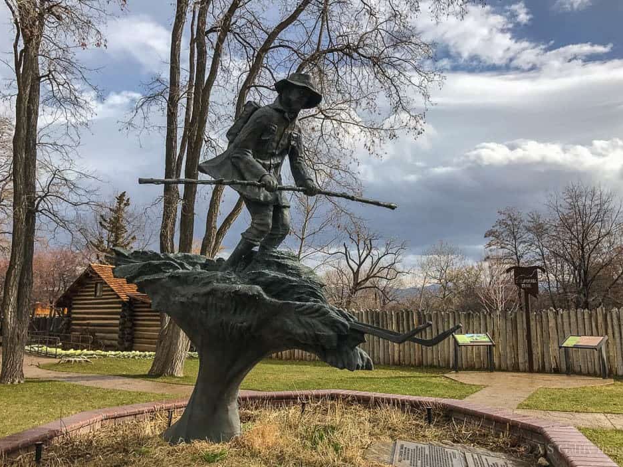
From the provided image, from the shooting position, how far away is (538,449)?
15.9 feet

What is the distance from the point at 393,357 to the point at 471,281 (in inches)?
1062

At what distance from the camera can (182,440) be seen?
4735 millimetres

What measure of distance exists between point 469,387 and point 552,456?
6.42 metres

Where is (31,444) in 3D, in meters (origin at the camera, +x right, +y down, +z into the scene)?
(-2.61, 1.96, 4.63)

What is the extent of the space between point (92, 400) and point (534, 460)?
7865mm

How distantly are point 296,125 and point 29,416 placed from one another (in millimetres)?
6307

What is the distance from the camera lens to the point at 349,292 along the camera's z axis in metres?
31.2

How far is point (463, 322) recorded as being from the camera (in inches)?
602

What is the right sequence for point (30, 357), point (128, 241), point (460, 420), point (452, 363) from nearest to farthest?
point (460, 420)
point (452, 363)
point (30, 357)
point (128, 241)

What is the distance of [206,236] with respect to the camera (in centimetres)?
1359

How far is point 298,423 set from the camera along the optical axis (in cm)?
542

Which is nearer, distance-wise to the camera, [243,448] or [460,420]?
[243,448]

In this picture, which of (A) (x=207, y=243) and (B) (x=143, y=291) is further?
(A) (x=207, y=243)

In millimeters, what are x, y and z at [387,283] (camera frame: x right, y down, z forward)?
(5427, 3568, 35215)

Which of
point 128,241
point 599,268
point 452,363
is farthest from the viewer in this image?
point 128,241

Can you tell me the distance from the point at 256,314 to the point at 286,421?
5.62 feet

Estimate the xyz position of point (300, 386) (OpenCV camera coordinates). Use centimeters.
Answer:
(-23, 334, 1076)

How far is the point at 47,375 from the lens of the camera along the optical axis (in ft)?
44.7

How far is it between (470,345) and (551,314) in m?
2.60

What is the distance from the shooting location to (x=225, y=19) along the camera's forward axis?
1350 cm

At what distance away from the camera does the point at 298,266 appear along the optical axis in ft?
16.4

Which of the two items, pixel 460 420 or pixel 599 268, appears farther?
pixel 599 268
